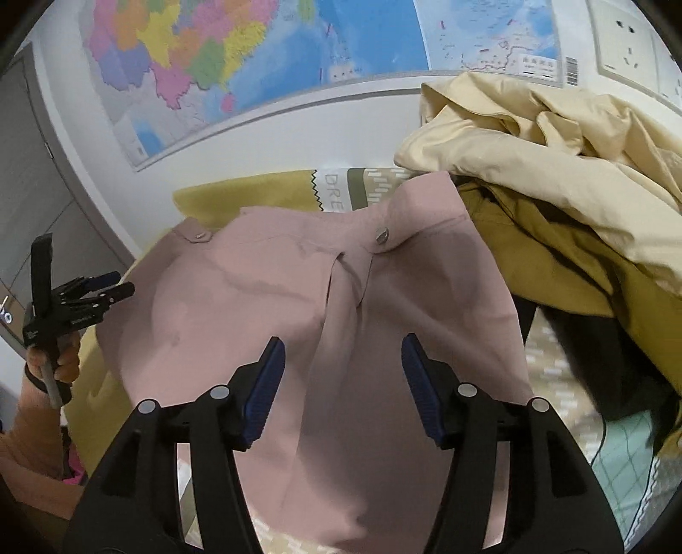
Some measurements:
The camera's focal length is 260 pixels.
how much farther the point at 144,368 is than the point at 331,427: 5 cm
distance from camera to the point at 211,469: 4 cm
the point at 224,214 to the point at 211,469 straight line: 51 cm
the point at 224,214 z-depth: 48 cm
